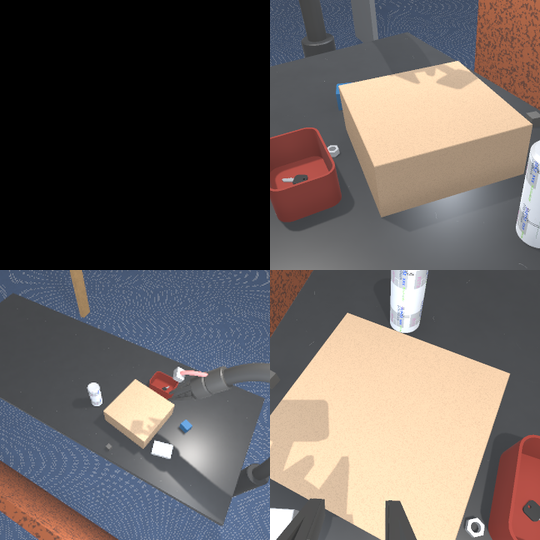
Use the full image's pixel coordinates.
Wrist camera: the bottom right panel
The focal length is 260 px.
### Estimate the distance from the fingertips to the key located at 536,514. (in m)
0.312 metres.

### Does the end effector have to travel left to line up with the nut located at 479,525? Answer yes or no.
No.

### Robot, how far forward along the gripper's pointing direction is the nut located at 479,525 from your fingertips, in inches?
6.9 inches.

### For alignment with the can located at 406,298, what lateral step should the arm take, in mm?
Right 45 millimetres.

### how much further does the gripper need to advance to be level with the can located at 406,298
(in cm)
33.1 centimetres.

